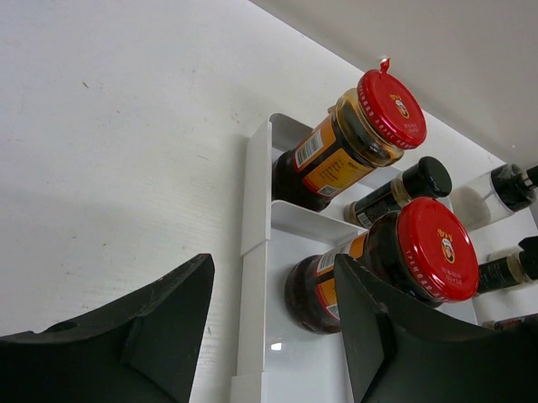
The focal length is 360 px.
Straight-line range from the fingertips to the red-capped bottles seen at x=363, y=127: 5.6in.
